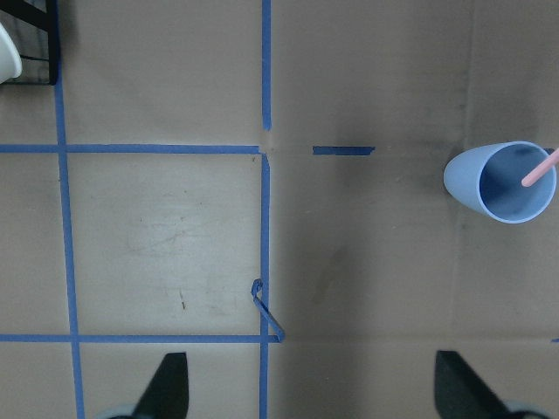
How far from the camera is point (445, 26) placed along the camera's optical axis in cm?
45.8

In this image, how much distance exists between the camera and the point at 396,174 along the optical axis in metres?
0.484

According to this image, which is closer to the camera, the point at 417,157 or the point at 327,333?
the point at 417,157

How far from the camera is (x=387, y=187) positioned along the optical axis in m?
0.486

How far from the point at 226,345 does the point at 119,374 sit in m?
0.144

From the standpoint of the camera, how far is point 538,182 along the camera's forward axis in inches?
15.83

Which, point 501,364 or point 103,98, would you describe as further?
point 501,364

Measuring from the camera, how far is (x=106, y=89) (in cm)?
46.2

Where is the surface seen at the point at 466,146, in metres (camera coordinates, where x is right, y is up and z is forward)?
(0.219, 0.075, 0.481)

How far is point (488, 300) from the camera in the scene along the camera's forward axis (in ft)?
1.676

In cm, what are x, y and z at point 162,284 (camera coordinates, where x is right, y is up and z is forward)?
(-15.0, -9.3, 49.9)

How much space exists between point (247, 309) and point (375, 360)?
17.8 cm

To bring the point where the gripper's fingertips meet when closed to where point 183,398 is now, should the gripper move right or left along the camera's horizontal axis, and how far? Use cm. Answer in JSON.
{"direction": "left", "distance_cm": 4.6}

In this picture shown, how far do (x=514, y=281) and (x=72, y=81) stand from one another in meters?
0.584

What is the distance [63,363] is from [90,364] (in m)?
0.034

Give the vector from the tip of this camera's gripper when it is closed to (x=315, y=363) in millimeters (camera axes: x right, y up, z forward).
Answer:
(30, -140, 359)

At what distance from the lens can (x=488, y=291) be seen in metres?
0.509

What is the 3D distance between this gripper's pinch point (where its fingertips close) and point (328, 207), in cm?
33.6

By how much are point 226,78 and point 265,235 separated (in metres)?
0.189

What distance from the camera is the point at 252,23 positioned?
0.454 metres

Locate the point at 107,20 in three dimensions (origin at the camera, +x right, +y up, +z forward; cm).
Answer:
(-19.6, 21.1, 45.1)

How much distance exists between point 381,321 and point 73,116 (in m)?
0.446

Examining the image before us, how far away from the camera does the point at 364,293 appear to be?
0.506 meters

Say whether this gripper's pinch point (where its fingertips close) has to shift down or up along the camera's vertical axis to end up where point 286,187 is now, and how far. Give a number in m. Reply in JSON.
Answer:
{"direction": "up", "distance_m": 0.085}

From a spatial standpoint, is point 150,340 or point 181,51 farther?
point 150,340
